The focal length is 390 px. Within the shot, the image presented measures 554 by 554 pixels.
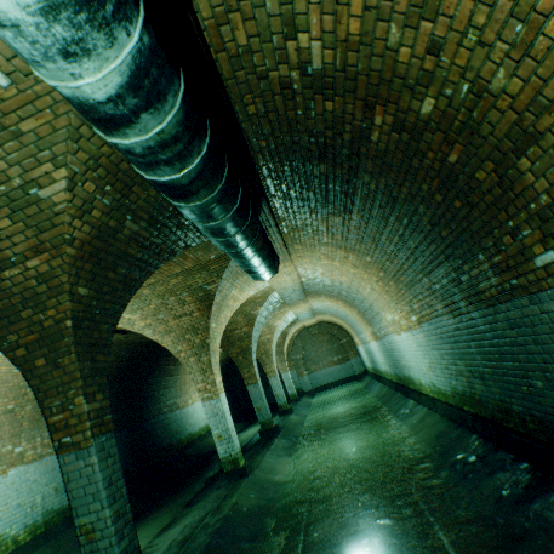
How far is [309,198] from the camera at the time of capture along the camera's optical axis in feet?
19.7

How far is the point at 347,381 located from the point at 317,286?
1616cm

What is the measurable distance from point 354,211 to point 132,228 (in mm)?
3297

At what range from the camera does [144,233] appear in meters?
4.86

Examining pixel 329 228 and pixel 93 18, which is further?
pixel 329 228

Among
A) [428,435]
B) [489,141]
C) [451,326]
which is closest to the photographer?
[489,141]

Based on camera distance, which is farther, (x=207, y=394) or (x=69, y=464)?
(x=207, y=394)

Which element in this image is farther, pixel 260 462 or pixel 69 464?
pixel 260 462

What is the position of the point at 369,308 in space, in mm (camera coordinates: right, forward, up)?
(2899, 12742, -1044)

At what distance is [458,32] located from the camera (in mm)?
2522

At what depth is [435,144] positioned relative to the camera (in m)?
3.58

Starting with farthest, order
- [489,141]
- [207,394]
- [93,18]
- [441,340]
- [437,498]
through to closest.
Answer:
[207,394] > [441,340] > [437,498] > [489,141] > [93,18]

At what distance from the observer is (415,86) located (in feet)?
10.2

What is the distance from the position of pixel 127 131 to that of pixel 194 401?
20.2 m

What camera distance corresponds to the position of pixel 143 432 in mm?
14346

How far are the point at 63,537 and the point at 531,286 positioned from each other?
10728 millimetres

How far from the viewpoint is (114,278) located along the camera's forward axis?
15.4ft

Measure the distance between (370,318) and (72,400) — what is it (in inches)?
441

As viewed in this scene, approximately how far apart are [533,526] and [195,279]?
248 inches

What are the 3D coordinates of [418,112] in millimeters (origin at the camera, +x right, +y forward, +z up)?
(1139, 3352, 1337)

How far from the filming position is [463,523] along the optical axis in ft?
14.6

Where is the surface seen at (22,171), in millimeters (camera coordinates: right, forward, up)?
(-2209, 3210, 909)

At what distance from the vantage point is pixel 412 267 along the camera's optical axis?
6.44 m
